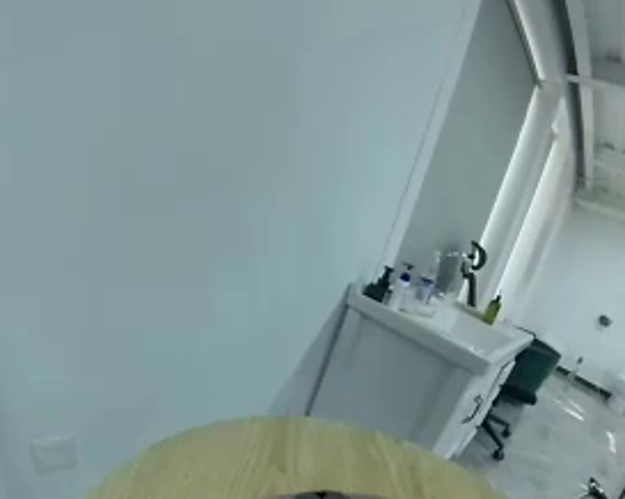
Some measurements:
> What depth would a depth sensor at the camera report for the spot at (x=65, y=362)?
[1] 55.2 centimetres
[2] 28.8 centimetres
1
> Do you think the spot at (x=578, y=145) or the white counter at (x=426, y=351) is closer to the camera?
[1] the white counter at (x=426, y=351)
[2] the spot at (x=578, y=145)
1
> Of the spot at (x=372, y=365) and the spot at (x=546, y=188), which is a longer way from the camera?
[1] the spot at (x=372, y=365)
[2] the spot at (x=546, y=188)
2
